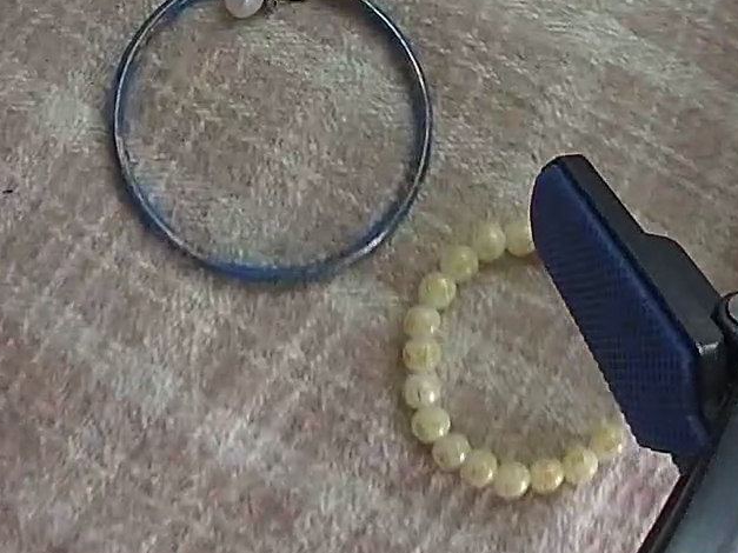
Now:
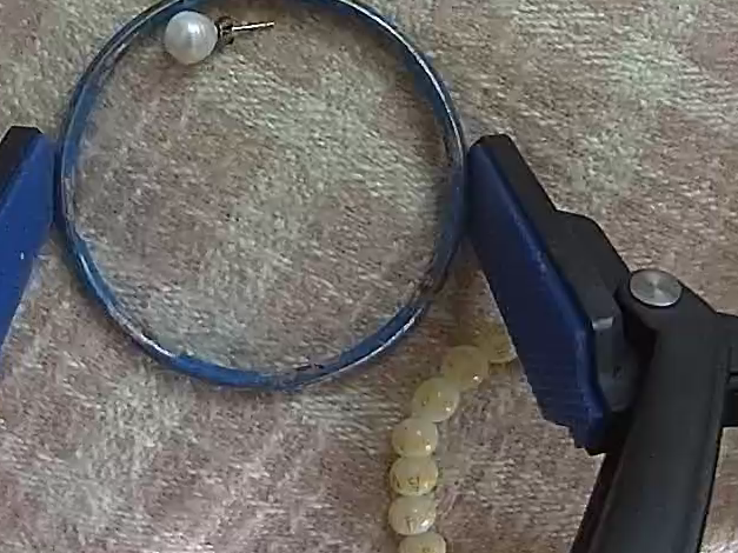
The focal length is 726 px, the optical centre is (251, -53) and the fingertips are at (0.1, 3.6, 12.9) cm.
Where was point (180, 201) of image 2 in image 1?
[236, 130]
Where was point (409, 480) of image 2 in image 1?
[417, 356]
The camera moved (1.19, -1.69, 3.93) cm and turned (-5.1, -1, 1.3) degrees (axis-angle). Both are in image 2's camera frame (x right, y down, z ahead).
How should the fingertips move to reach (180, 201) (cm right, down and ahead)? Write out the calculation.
Match in image 1: (236, 130)
Lens distortion: small
Without the rotation = (236, 130) rotated by (5.1, 1, -1.3) degrees = (252, 63)
Parallax in y = 63 − 201 = -138 px
Pixels from centre = 63 − (-53) = 116 px
Depth = (focal length × move down − pixels from centre × move ahead) / parallax = (726 × (-1.69) − 116 × 3.93) / (-138) = (-1226.94 − 455.88) / (-138) = -1682.82 / (-138) = 12.2 cm
Right of the camera ≈ -1.2 cm
Down from the camera ≈ 4.5 cm
From the fingertips = (right, down, depth) − fingertips = (-1.2, 4.5, 12.2) − (0.1, 3.6, 12.9) = (-1.3, 0.9, -0.7) cm
If I closed now, would that point be between the fingertips? yes
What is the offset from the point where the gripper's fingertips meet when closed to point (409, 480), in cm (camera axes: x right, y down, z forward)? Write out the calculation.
Match in image 1: (417, 356)
Lens distortion: too large to triangulate
Depth by eye ≈ 9.1 cm
Right of the camera ≈ 2.5 cm
Down from the camera ≈ 8.5 cm
From the fingertips = (right, down, depth) − fingertips = (2.5, 8.5, 9.1) − (0.1, 3.6, 12.9) = (2.4, 4.9, -3.8) cm
If I closed now, would that point be between the fingertips? no
